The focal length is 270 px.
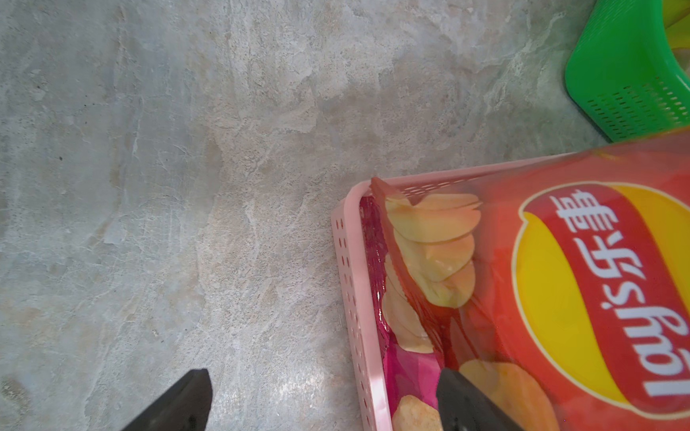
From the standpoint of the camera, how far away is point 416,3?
295 mm

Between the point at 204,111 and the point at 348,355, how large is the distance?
24.1 centimetres

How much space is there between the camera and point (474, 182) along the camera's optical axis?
0.478ft

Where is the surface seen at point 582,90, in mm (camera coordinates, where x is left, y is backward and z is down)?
(-278, -341, -137)

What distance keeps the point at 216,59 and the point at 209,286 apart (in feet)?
0.59

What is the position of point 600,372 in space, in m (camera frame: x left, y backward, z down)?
(-0.097, -0.106, 0.056)

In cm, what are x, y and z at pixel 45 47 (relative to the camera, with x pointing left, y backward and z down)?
(22.2, -18.7, -11.7)

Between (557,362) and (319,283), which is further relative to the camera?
(319,283)

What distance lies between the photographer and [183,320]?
20.4 cm

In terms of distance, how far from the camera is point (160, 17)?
0.703 ft

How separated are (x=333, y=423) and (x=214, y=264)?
17.4 cm

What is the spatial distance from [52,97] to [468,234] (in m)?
0.29

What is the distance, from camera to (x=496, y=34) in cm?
32.2

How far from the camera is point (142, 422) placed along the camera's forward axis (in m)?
0.06

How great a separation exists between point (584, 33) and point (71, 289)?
0.58m

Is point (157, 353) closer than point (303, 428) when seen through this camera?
Yes

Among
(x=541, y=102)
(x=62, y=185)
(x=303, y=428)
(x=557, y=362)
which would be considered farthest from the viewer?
(x=541, y=102)

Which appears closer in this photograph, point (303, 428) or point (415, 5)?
point (303, 428)

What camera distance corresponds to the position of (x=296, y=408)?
0.748 feet

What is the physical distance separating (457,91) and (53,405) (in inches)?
17.29

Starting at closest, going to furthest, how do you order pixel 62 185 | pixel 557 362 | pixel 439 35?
pixel 557 362 → pixel 62 185 → pixel 439 35

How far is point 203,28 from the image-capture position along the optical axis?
0.737 feet

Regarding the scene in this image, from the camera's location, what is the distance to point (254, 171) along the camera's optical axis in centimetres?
23.1
